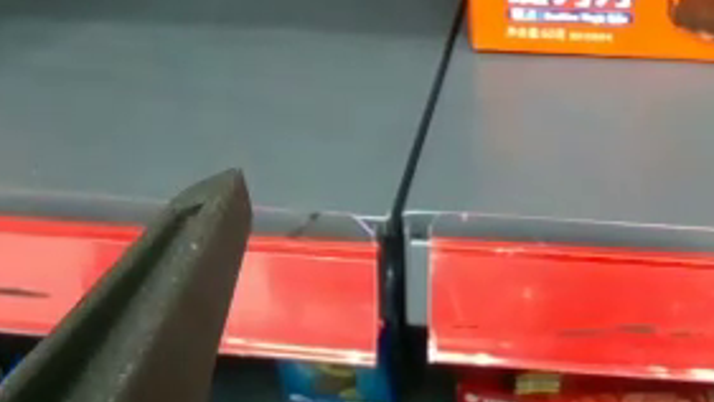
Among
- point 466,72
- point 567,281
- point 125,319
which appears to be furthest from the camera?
point 466,72

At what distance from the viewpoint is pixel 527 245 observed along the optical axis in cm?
24.4

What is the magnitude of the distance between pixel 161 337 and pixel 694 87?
248 mm

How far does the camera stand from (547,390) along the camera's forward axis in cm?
53.2

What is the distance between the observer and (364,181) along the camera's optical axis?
0.28 meters

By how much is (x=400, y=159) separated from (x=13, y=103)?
15.2cm

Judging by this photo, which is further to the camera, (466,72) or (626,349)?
(466,72)

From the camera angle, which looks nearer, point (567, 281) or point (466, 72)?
point (567, 281)

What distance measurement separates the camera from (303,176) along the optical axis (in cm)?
28.2

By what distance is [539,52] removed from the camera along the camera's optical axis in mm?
318

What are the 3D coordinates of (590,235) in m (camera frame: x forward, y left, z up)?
(0.244, -0.070, -0.010)

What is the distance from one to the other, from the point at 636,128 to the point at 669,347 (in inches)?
3.08

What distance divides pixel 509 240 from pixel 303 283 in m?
0.07

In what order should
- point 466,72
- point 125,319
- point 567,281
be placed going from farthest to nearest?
point 466,72, point 567,281, point 125,319

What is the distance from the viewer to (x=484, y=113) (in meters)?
0.29

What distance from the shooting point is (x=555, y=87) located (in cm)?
30.1

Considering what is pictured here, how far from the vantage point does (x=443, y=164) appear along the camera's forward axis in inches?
10.79

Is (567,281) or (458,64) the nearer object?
(567,281)

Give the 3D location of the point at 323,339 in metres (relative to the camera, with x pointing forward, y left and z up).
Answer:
(0.268, 0.009, -0.043)

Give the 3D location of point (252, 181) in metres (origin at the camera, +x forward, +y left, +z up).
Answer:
(0.283, 0.032, 0.006)

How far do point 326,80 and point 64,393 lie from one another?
248mm

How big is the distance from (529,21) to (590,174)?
0.08 metres

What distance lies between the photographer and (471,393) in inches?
21.62
